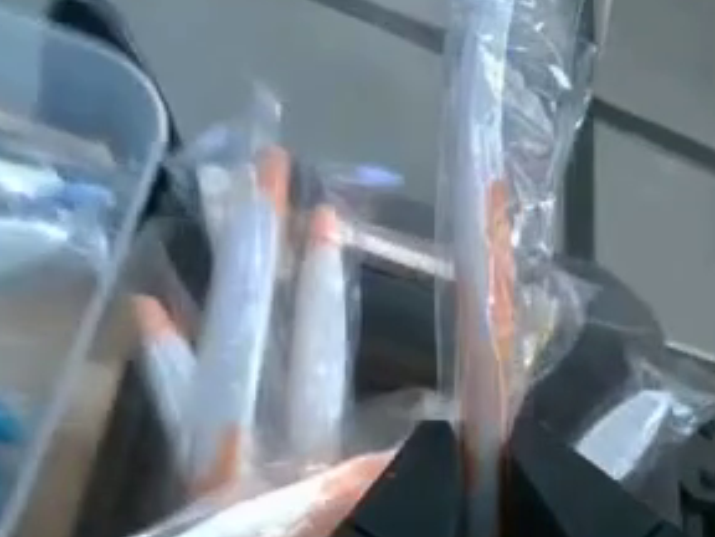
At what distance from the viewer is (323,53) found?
165.1 cm

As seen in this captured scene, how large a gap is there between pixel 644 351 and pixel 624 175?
65.85 inches

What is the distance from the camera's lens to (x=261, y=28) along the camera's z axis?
1631mm

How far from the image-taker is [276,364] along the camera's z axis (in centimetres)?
17.2

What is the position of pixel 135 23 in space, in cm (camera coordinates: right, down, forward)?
(-40.2, -44.5, 151.9)

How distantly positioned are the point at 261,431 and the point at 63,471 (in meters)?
0.060

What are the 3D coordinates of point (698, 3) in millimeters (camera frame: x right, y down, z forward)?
(1006, -776, 2335)

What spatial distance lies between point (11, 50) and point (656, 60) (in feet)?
6.981

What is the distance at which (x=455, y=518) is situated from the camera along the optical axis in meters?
0.074

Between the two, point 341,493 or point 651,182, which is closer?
point 341,493

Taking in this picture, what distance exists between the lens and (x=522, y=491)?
81 millimetres

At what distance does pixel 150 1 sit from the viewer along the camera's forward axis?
1563 mm

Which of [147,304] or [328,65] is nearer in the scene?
[147,304]

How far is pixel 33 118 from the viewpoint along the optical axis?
0.704 feet

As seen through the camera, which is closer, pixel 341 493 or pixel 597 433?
pixel 341 493

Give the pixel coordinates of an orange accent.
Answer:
[500, 257]

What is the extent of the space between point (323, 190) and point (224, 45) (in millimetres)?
1455

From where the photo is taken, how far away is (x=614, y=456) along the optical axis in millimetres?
189
